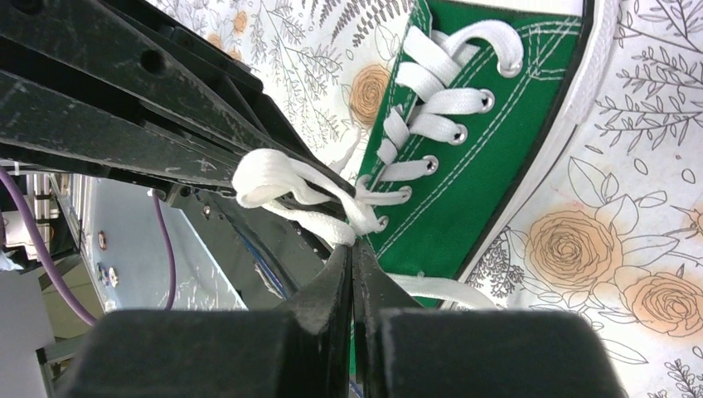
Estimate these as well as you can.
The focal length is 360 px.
- In the approach direction, what's the distance between the fingertips and the shoe seen at 496,75?
Options: 2.1 inches | 3.1 inches
- 2.1 inches
- Please say whether the shoe seen at 496,75 lies to the right of the robot's hand.
Options: No | Yes
- Yes
